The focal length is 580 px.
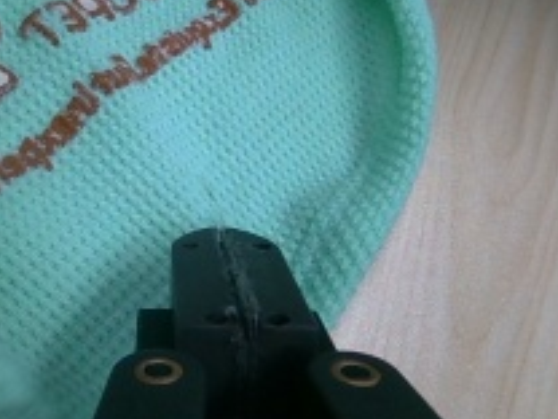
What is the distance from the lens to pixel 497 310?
142mm

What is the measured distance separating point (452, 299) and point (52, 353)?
3.57 inches

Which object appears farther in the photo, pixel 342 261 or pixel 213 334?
pixel 342 261

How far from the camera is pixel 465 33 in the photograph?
172mm

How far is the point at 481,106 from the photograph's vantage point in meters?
0.164

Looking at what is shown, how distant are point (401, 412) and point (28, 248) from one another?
0.058 m

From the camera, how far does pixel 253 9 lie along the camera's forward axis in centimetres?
14.2

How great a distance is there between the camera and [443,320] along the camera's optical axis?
135 mm

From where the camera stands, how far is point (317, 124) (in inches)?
5.48

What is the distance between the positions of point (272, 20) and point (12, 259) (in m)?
0.088

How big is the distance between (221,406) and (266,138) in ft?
0.231

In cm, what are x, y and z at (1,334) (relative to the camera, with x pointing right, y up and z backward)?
(-4.2, -1.9, -8.1)

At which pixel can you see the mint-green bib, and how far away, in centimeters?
(44, 162), 9.1 centimeters

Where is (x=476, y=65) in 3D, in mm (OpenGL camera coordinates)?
(51, 38, -169)

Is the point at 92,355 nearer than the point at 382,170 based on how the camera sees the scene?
Yes

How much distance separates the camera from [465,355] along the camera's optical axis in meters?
0.135

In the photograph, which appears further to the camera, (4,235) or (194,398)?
(4,235)

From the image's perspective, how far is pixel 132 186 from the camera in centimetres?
9.6
